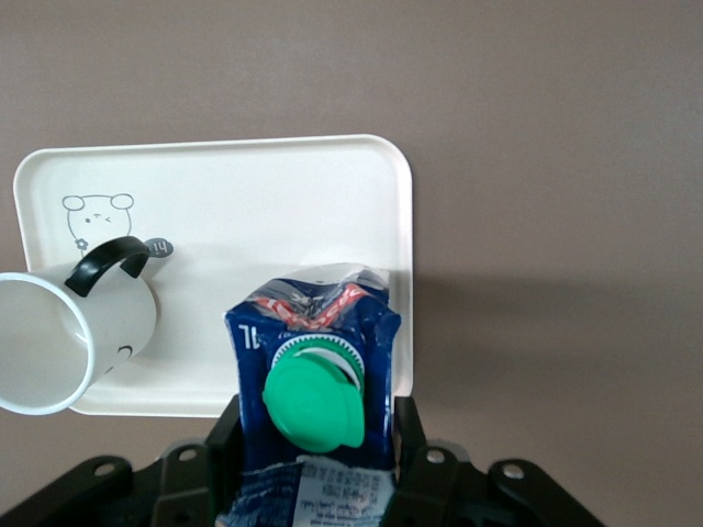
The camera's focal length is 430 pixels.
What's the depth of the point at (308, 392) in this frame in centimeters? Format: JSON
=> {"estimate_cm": 12.3}
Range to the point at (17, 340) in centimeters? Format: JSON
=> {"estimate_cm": 30.6}
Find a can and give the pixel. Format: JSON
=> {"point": null}
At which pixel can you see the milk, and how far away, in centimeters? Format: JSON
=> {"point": [320, 374], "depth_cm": 12.1}
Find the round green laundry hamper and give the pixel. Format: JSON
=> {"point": null}
